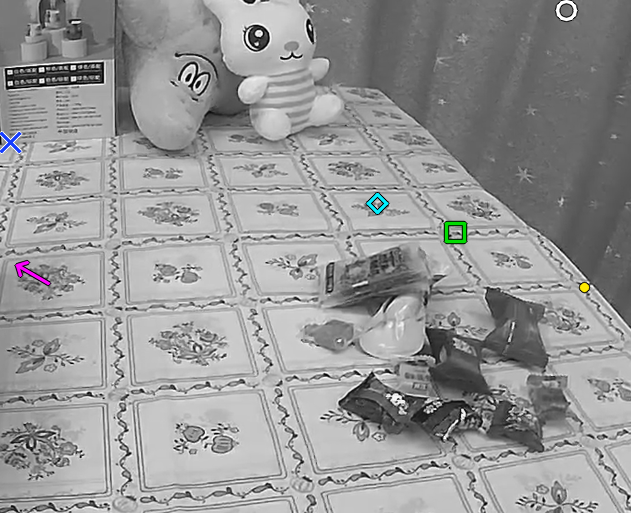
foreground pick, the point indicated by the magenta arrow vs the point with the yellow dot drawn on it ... point indicated by the magenta arrow
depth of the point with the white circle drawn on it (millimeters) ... 971
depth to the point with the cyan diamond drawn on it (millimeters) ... 679
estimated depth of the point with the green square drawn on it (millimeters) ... 651
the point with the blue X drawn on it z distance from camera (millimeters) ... 719
